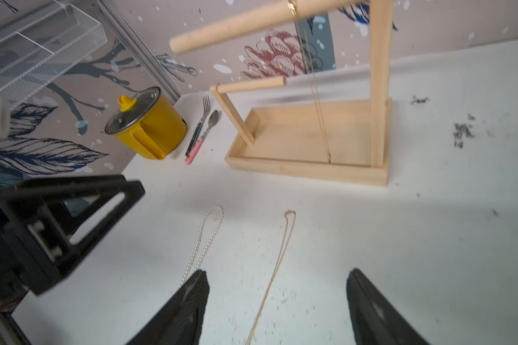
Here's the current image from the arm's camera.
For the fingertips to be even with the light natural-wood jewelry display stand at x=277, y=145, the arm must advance 34.9 cm.
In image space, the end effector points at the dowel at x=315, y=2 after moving up.
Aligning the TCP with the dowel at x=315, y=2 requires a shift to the right.
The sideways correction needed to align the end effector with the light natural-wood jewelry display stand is 0.2 cm to the left.
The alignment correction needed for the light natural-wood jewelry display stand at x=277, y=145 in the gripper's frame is 0.2 cm to the left and 6.9 cm down.
